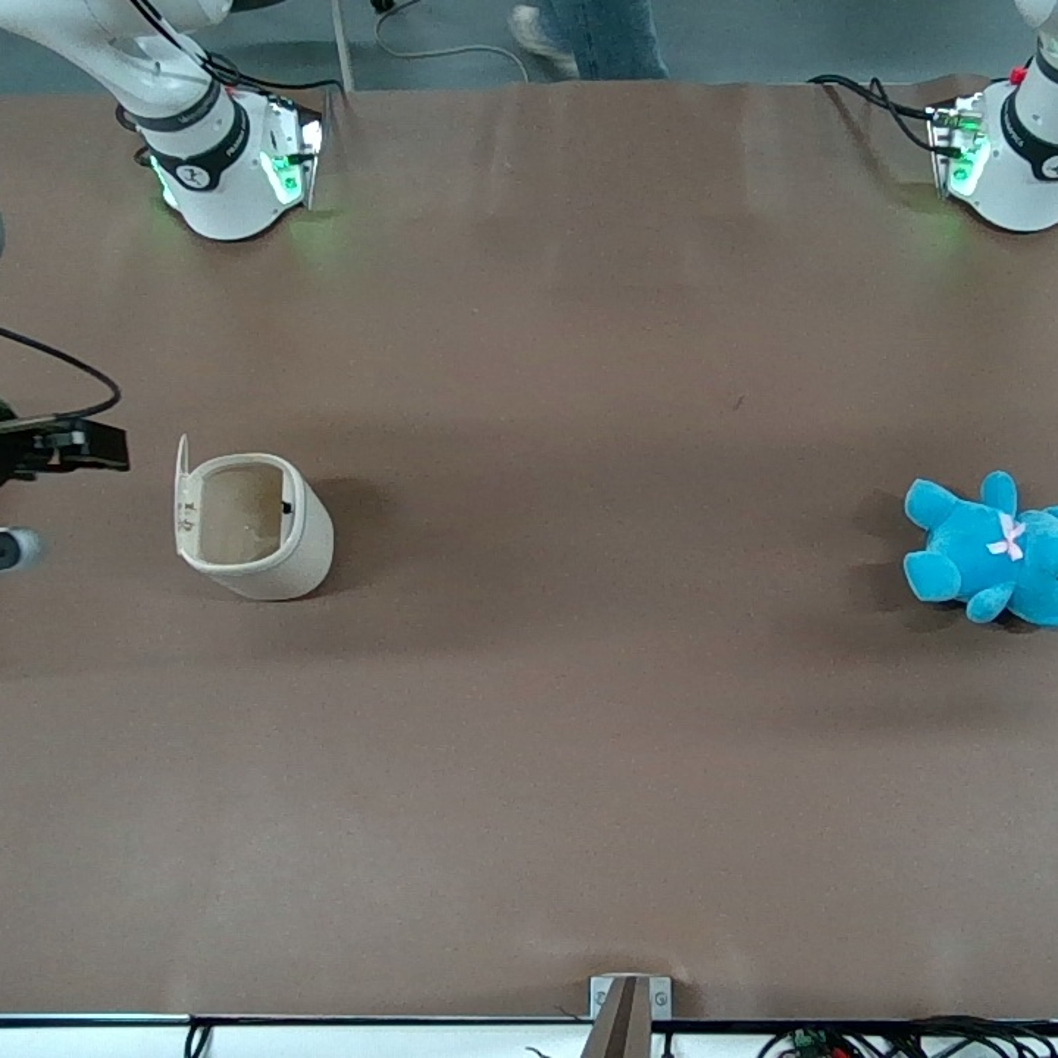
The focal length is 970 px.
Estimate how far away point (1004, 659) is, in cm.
107.1
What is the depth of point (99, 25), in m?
0.989
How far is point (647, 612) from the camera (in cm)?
110.2
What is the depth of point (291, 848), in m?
1.020
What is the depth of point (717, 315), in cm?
123.8
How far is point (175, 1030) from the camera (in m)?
0.967
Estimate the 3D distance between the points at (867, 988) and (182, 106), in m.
1.197
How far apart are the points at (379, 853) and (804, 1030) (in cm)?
46.6
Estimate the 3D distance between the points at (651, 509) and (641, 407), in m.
0.136
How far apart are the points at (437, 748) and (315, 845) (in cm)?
15.8
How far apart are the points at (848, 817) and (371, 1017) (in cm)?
52.7
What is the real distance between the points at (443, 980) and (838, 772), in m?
0.458
